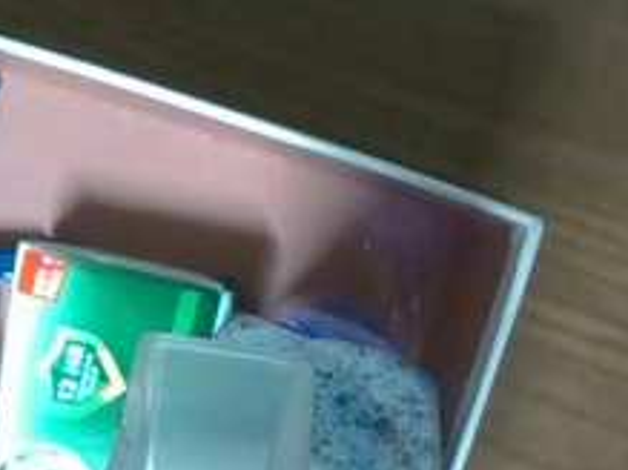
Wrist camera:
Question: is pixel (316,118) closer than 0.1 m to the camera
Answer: no

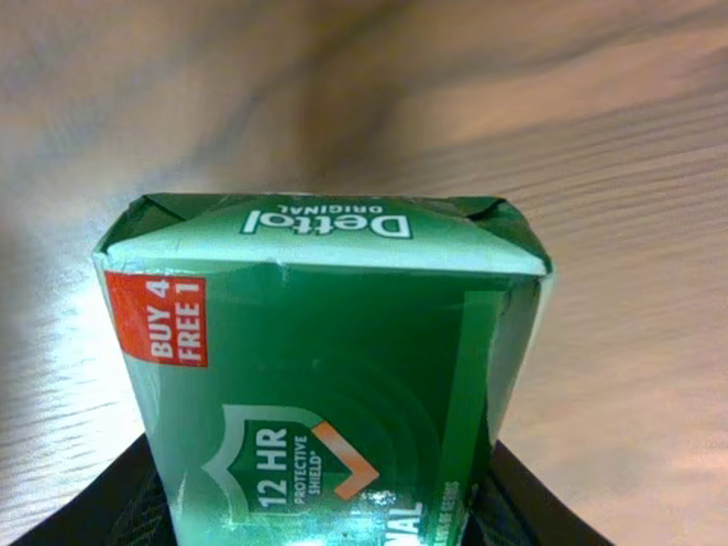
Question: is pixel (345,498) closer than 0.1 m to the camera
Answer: yes

